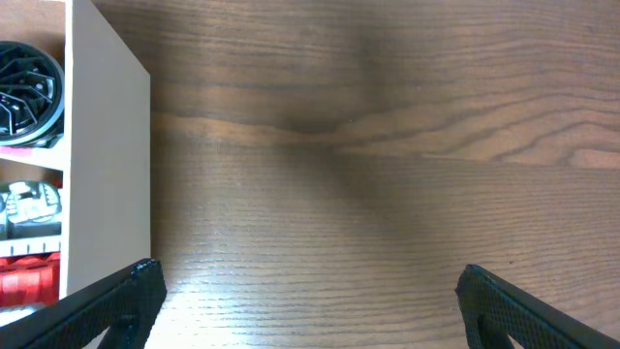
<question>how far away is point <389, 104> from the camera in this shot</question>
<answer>roughly 265 millimeters</answer>
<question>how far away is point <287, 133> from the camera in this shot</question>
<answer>roughly 248 millimeters</answer>
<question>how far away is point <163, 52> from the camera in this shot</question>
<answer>roughly 241 millimeters</answer>
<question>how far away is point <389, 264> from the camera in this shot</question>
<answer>roughly 249 millimeters</answer>
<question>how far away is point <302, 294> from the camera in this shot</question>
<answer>roughly 235 millimeters</answer>
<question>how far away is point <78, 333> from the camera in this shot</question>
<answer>roughly 64 millimeters</answer>
